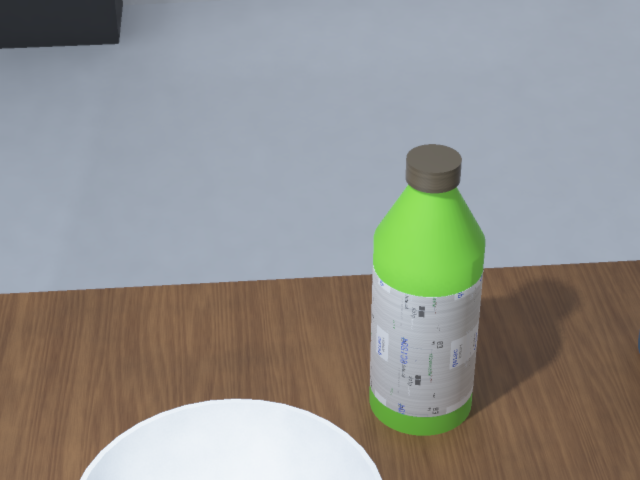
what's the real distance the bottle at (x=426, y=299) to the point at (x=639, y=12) 2.75 meters.
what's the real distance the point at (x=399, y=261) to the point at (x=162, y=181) 1.95 meters.
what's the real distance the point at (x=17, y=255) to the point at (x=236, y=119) 0.64 meters.
